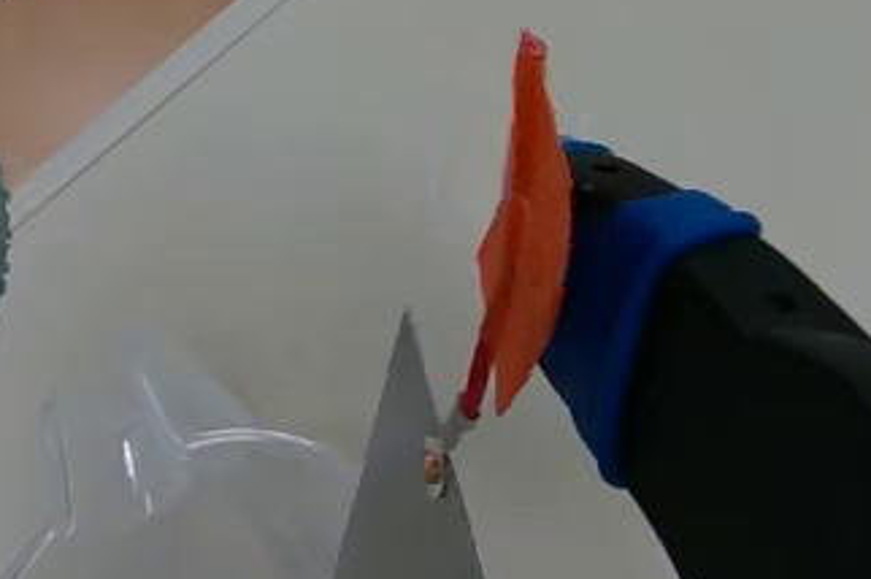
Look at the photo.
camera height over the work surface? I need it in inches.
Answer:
10.1 in
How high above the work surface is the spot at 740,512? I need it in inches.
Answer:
6.1 in
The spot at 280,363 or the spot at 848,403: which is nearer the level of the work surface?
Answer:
The spot at 280,363
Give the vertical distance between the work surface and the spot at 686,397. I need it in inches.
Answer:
6.1 in
